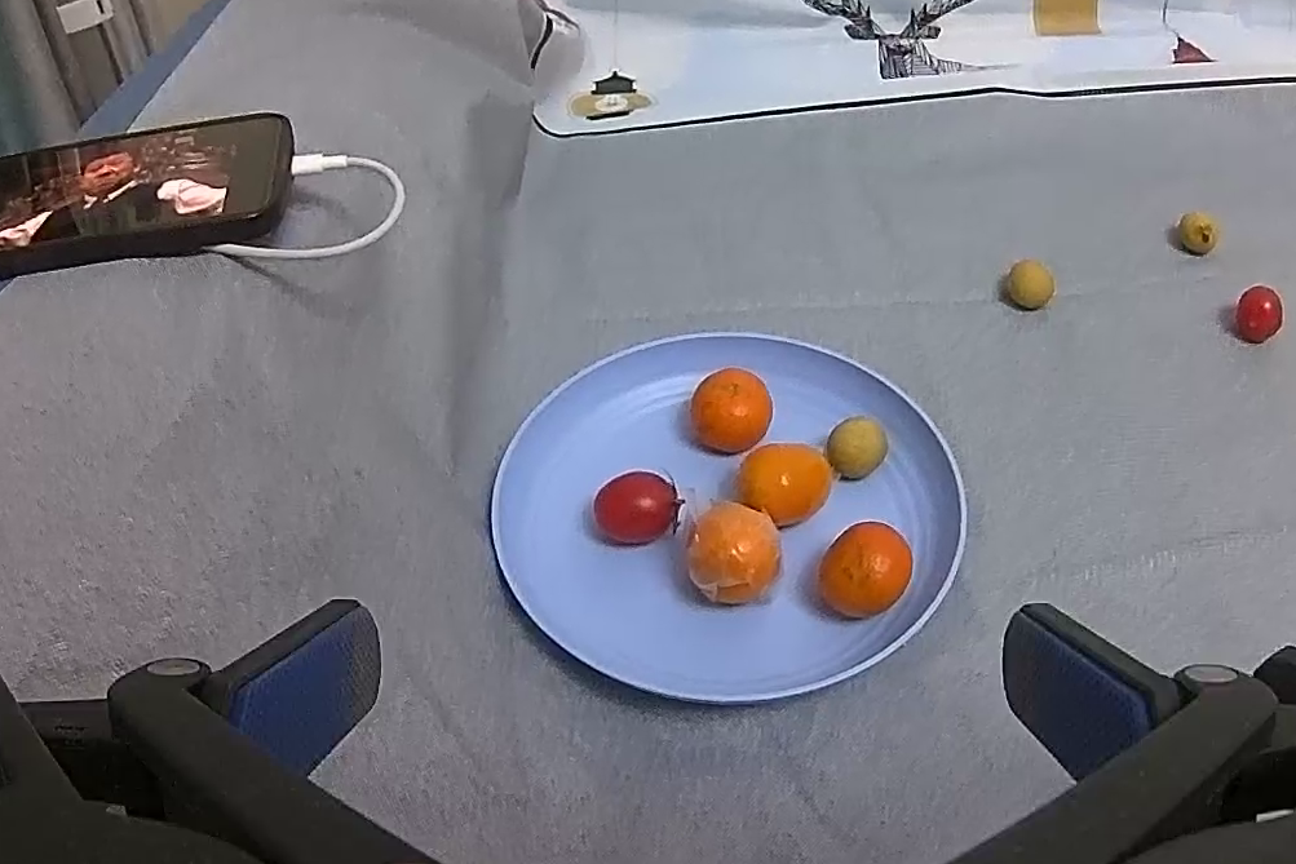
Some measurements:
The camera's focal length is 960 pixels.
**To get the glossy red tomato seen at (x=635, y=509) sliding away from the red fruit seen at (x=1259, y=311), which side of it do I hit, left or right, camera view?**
Right.

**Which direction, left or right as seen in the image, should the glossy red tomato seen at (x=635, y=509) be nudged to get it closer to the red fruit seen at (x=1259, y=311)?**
Right.

